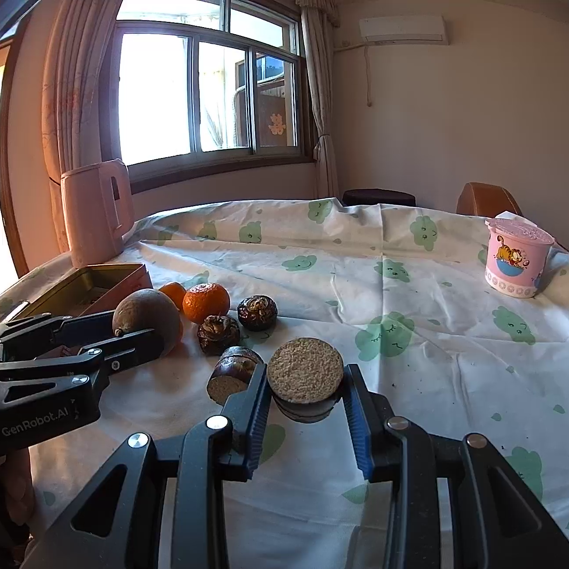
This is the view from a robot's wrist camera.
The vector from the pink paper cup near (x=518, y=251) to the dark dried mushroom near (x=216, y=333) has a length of 34.1 centimetres.
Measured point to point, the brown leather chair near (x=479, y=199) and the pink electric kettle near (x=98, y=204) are 146.5 centimetres apart.
